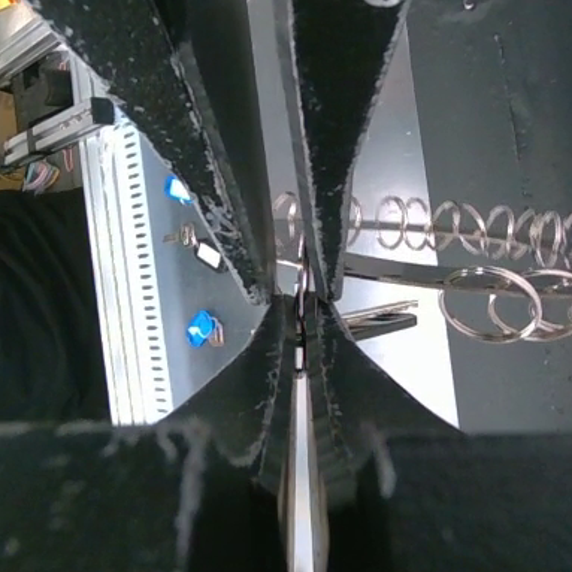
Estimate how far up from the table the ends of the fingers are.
The drop is 27.5 centimeters.
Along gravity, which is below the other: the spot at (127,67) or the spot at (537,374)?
The spot at (537,374) is lower.
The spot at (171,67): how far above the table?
It's 33.0 centimeters up.
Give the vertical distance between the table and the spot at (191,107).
Its height is 32.4 centimeters.
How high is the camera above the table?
The camera is at 38.4 centimeters.
